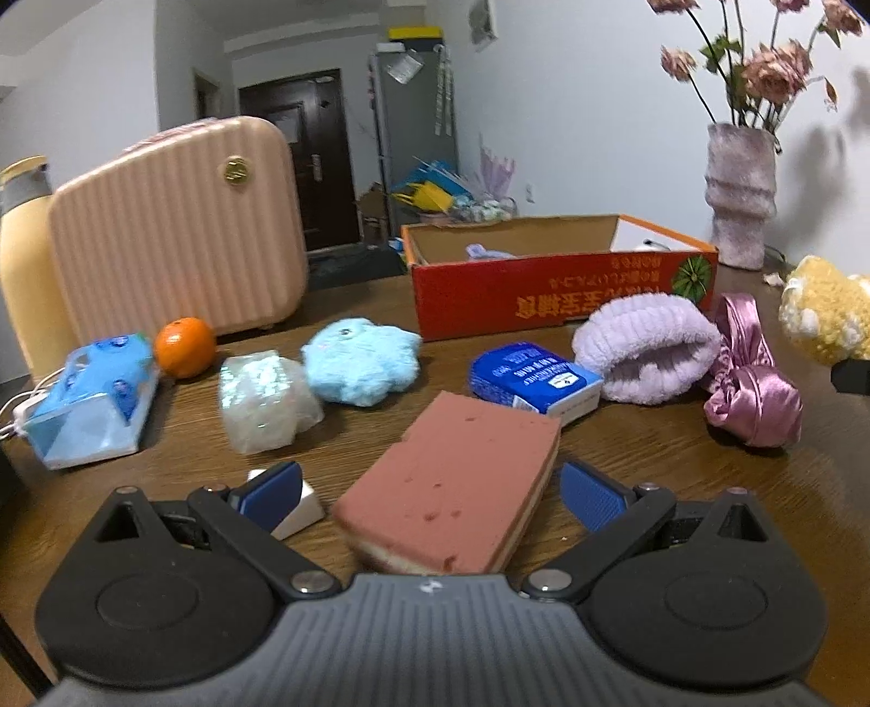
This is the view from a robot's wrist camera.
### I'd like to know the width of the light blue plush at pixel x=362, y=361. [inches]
Close to 3.4 in.

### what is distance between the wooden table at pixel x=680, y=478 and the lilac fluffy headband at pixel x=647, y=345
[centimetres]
Straight line: 8.6 cm.

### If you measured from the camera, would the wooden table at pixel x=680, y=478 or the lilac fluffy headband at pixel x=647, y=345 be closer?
The wooden table.

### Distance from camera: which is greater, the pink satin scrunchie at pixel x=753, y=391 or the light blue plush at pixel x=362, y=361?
I'd go with the light blue plush.

